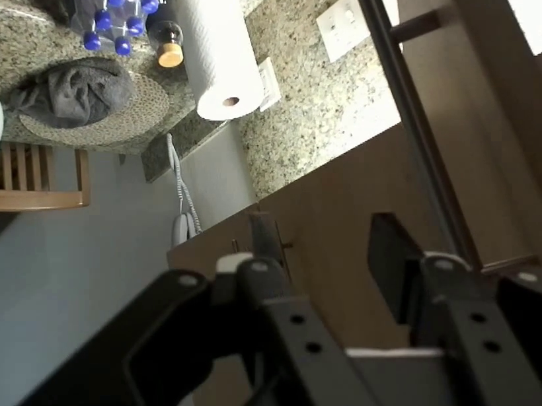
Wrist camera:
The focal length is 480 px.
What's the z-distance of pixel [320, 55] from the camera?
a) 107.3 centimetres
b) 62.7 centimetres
a

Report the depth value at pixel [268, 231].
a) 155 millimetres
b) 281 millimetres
a

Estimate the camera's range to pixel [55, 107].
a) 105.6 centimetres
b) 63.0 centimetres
a

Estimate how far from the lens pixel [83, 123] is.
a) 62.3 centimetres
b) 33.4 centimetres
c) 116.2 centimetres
c

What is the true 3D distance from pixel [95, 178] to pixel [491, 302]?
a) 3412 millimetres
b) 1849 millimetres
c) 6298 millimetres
b

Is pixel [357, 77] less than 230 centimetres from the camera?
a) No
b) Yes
b

